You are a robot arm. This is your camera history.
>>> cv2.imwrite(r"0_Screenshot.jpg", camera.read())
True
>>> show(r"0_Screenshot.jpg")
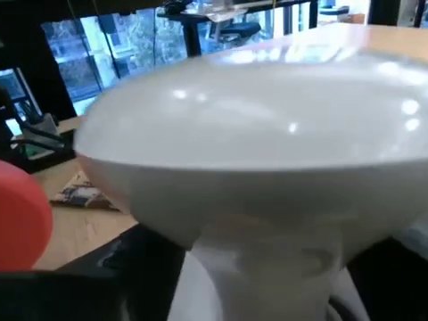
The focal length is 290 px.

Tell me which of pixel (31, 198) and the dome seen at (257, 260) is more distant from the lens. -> pixel (31, 198)
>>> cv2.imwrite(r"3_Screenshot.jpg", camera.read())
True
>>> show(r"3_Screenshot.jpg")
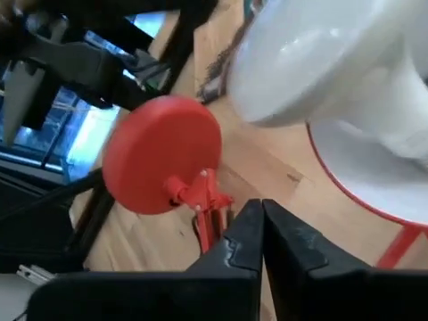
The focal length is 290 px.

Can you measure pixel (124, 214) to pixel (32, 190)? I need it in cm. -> 211.0 centimetres
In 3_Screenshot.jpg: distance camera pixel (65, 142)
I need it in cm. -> 299.9 centimetres
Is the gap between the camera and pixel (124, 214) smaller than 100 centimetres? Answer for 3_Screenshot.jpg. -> yes
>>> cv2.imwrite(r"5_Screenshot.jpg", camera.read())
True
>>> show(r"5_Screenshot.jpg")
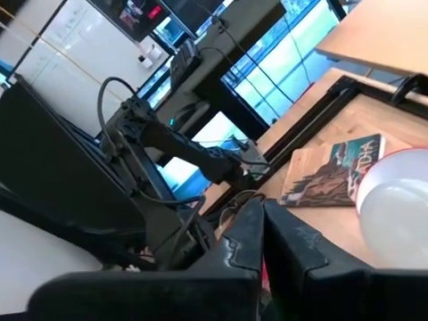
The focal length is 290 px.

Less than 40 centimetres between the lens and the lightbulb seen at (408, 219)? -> yes
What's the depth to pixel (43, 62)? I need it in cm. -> 261.4 centimetres
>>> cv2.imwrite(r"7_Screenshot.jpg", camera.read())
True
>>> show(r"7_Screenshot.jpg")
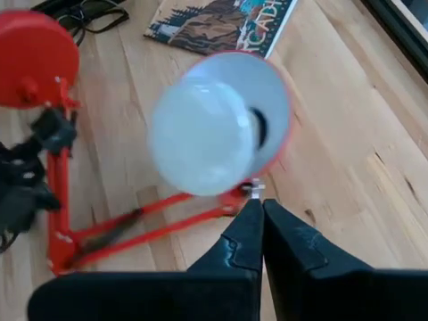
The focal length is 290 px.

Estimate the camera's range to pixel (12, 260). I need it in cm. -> 43.1 centimetres
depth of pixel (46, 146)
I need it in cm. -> 31.6 centimetres
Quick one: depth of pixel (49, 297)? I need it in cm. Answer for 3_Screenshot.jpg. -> 3.7 centimetres
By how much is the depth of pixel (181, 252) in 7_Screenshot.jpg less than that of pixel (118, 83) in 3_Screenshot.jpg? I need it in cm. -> 14.8 centimetres
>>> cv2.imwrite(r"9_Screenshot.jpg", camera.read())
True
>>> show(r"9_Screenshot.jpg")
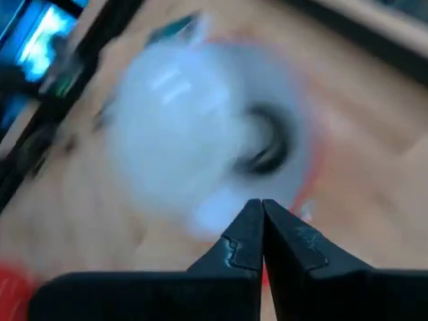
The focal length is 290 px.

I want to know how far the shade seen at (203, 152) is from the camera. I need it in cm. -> 35.1 centimetres
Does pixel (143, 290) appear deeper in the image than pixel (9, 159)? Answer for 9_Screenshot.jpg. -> no
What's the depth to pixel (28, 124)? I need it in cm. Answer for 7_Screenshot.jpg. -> 50.9 centimetres
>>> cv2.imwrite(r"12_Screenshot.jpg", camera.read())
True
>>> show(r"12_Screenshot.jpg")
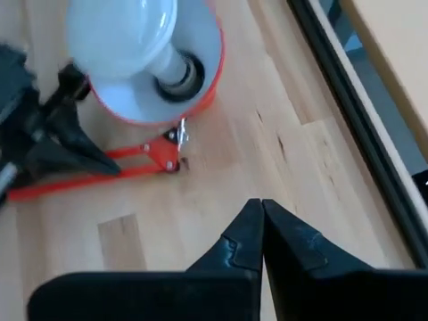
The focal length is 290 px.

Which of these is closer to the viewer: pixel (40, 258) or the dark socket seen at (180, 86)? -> the dark socket seen at (180, 86)
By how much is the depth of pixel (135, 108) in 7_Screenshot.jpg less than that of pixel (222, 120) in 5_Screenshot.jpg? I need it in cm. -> 60.8 centimetres
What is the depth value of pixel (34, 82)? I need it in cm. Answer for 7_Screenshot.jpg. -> 37.3 centimetres
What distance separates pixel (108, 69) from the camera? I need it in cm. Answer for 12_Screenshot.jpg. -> 20.9 centimetres
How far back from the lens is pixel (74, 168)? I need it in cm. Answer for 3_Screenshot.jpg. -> 304.3 centimetres
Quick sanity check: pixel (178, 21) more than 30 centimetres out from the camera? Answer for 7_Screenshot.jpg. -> yes
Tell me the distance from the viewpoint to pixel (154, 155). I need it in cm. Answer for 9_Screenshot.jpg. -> 40.5 centimetres
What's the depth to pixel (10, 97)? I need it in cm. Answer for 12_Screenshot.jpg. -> 22.9 centimetres
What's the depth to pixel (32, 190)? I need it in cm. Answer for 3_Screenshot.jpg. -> 228.2 centimetres
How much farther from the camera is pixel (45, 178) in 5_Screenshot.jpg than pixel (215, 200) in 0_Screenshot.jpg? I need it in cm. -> 260.5 centimetres
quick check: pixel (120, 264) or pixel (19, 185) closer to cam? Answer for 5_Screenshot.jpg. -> pixel (120, 264)
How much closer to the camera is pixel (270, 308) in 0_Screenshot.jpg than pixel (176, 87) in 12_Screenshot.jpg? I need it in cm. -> 15.7 centimetres
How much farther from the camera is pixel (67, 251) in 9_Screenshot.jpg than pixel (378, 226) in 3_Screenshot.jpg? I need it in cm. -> 25.1 centimetres
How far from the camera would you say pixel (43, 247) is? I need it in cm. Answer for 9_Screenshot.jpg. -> 52.9 centimetres
